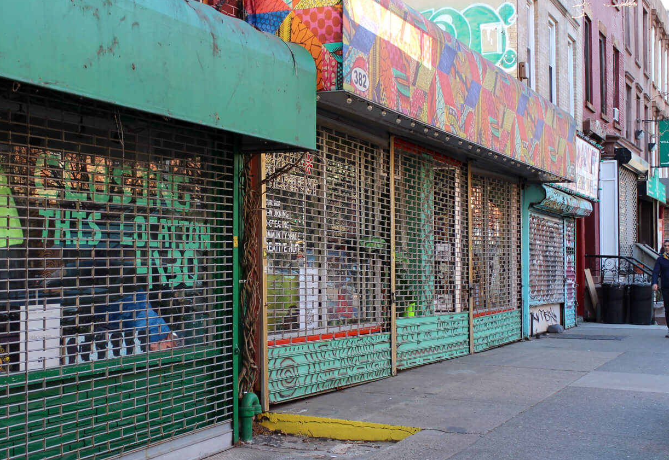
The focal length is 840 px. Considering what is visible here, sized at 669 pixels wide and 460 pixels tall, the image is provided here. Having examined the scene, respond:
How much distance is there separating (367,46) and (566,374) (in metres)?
5.19

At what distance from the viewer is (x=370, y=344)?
9.58m

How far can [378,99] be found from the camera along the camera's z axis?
8.02 meters

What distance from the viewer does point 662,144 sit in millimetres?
26000

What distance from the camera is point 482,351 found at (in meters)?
13.0

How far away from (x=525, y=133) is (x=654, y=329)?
7.20m

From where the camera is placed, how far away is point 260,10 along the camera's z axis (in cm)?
758

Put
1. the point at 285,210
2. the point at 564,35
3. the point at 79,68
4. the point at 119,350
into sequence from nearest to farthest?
the point at 79,68 < the point at 119,350 < the point at 285,210 < the point at 564,35

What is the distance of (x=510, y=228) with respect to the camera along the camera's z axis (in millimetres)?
14930

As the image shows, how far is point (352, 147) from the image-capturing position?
369 inches

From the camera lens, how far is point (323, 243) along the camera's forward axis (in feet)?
28.7

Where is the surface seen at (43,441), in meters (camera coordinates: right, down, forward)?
(-1.71, 1.24, 4.85)

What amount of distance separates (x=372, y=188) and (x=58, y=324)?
5.26 m

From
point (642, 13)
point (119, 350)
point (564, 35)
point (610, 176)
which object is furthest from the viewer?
point (642, 13)

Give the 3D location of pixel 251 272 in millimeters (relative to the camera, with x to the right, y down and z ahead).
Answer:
(-698, 355, 7066)

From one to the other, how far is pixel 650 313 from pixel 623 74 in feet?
29.5

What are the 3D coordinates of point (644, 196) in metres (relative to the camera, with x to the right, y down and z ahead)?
(10.29, -1.11, 28.44)

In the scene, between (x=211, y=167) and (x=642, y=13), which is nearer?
(x=211, y=167)

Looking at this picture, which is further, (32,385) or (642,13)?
(642,13)

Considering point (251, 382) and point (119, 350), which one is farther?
point (251, 382)

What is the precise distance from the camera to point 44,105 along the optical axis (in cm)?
501

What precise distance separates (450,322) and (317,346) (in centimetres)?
384

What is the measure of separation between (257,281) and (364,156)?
3035 mm
